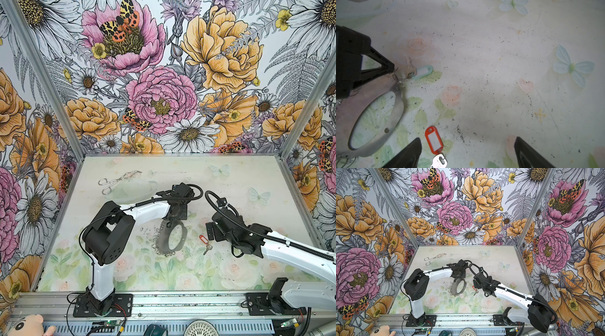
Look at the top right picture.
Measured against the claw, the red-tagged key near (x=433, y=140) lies left.
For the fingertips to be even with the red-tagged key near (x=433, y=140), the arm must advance 5.8 cm.
